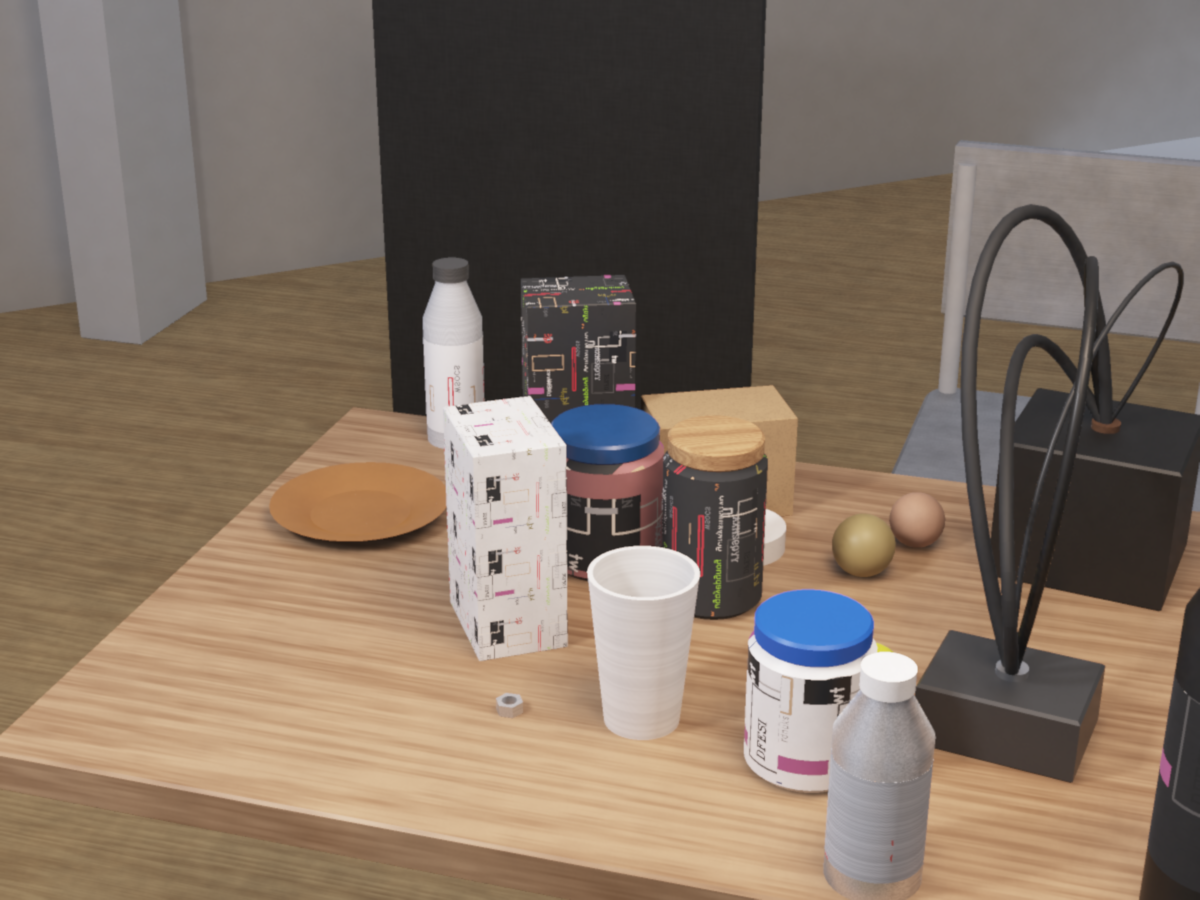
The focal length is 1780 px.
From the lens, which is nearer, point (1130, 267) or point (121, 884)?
point (121, 884)

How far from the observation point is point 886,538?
131.5 cm

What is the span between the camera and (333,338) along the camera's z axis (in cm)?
423.4

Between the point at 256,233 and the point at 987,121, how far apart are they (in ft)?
7.675

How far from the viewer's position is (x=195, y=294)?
14.469 feet

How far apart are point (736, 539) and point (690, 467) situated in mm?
63

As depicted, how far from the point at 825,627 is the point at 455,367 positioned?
1.803 feet

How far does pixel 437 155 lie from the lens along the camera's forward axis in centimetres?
337.6

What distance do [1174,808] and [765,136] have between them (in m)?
4.397

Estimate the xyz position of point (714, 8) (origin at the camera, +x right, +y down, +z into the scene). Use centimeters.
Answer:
(20.1, -77.4, 311.1)

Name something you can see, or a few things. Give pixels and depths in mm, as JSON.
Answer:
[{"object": "box", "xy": [506, 526], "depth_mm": 1190}, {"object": "cup", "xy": [642, 636], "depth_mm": 1098}]

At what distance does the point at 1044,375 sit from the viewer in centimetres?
402.7

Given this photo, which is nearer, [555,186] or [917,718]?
[917,718]

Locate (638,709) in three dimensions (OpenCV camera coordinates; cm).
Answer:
(2.4, 16.5, 112.7)

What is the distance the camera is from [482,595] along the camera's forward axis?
47.47 inches

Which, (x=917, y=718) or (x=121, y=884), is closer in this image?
(x=917, y=718)

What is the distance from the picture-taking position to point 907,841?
3.206 feet

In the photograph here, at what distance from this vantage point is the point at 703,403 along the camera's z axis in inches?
55.89
